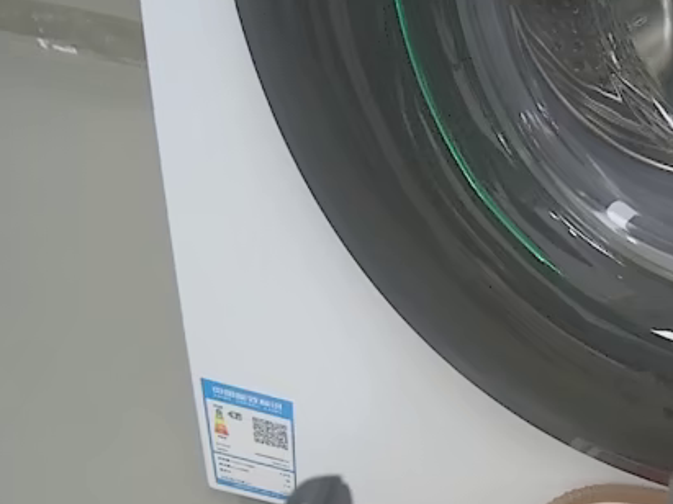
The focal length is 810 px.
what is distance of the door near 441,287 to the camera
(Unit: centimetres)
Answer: 42.3 cm
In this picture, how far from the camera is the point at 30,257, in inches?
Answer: 36.9 in
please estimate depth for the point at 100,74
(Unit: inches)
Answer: 52.2 in
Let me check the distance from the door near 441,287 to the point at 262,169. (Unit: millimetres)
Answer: 119 mm
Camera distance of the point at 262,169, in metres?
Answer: 0.465 m
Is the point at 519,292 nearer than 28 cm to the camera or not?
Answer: no
